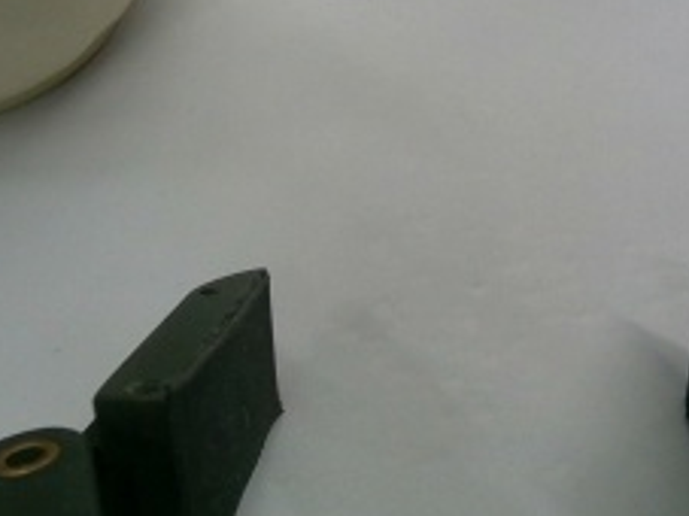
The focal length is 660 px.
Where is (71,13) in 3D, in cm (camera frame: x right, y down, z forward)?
(-5.1, -4.6, 13.4)

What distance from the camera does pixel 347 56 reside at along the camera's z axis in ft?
0.490

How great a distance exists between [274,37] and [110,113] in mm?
39

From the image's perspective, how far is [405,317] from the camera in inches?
4.71

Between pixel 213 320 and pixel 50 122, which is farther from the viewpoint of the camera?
pixel 50 122

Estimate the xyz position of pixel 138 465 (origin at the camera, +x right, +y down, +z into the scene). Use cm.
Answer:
(-2.1, 2.2, 7.0)

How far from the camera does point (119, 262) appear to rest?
0.432 feet

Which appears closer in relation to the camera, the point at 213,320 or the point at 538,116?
the point at 213,320

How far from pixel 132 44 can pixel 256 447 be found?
101 mm

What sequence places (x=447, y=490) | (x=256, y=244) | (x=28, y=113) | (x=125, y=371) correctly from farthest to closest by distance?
(x=28, y=113) > (x=256, y=244) > (x=447, y=490) > (x=125, y=371)

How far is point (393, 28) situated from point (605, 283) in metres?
0.076

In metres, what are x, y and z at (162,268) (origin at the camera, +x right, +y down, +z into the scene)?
(-0.034, 0.002, 0.130)

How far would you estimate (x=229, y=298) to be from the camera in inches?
3.49

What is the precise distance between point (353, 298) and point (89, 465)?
63mm

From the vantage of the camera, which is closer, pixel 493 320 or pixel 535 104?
pixel 493 320

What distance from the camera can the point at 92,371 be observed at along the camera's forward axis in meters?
0.122

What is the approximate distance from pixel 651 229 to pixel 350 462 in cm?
7.2

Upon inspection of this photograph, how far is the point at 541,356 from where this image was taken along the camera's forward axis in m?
0.115

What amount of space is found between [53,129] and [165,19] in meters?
0.036

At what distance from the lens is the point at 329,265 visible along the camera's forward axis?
4.96 inches

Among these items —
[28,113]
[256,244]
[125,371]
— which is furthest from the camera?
[28,113]

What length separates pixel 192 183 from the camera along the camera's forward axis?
13.8 cm

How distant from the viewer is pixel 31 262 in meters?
0.134
